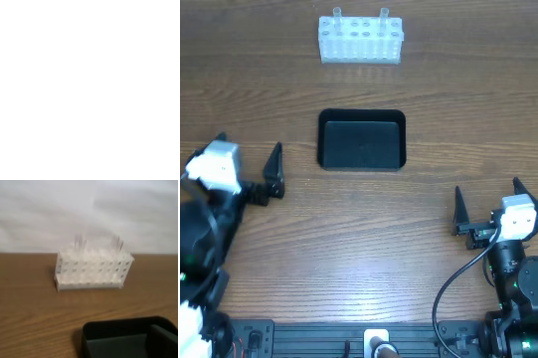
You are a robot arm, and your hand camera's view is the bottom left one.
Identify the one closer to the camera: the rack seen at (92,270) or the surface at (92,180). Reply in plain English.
Of the rack seen at (92,270) and the surface at (92,180), nearest the camera position is the rack seen at (92,270).

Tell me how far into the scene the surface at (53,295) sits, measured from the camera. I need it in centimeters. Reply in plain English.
The camera is separated from the surface at (53,295) by 43.5 centimeters.

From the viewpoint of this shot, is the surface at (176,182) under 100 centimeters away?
Yep.

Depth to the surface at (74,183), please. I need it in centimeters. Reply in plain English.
From the viewpoint of this photo, the surface at (74,183) is 50.7 centimeters away.

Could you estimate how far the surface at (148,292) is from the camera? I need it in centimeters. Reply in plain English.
Looking through the camera, the surface at (148,292) is about 54.1 centimeters away.

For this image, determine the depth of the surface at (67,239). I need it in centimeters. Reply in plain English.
The surface at (67,239) sits 59.5 centimeters from the camera.

